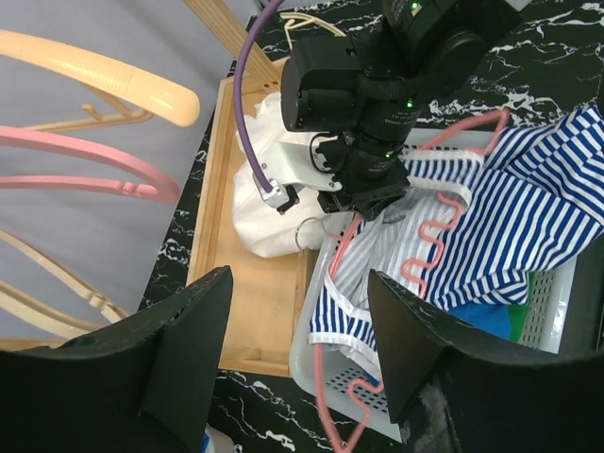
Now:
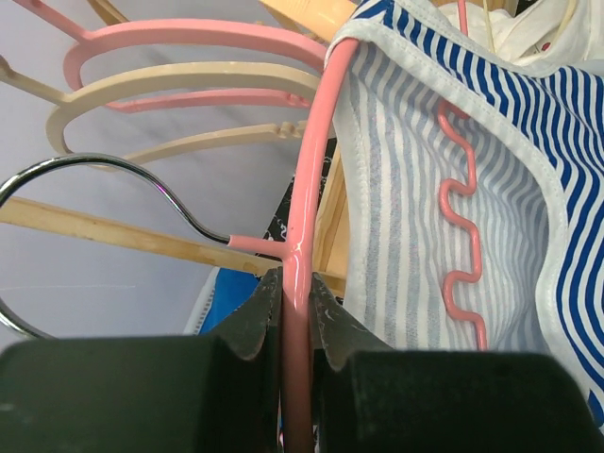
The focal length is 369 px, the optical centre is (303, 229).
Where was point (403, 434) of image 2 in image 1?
on the gripper
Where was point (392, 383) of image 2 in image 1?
on the gripper
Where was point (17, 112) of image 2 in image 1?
out of view
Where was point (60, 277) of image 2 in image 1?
out of view
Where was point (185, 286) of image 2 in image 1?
hidden
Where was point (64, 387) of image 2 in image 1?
on the gripper
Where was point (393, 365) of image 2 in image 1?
on the gripper
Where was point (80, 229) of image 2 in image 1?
out of view
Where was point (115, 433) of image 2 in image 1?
on the gripper
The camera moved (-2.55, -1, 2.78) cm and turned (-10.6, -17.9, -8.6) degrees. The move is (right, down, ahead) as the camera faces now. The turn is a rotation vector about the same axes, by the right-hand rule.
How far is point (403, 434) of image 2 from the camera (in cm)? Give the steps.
In image 1: it moves with the camera, so can't triangulate
Estimated depth ~ 3.2 cm
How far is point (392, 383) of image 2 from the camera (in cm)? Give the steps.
In image 1: it moves with the camera, so can't triangulate
Estimated depth ~ 3.6 cm
